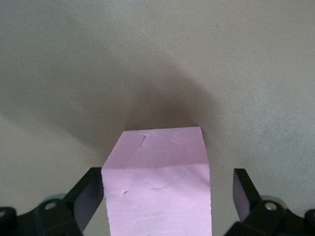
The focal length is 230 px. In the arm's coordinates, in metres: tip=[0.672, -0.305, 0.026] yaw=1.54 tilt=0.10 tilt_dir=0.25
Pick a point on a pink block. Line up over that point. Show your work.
Pink block: at (157, 188)
Where the gripper would land: (168, 182)
Error right in the picture: about -0.004 m
Error up in the picture: about 0.014 m (measured parallel to the ground, though from here the point appears below the landing spot)
Picture right, in the arm's axes = (cos(yaw), sin(yaw)) = (cos(1.54), sin(1.54)) = (0.031, 1.000)
Picture up, in the arm's axes = (-sin(yaw), cos(yaw)) = (-1.000, 0.031)
Move = error right * picture right + error up * picture up = -0.004 * (0.031, 1.000) + 0.014 * (-1.000, 0.031) = (-0.014, -0.004) m
Goal = tip + move = (0.672, -0.305) + (-0.014, -0.004) = (0.658, -0.309) m
Distance to move = sqrt((-0.014)^2 + (-0.004)^2) = 0.015 m
Lined up already (within 0.02 m)? 0.015 < 0.02, so yes
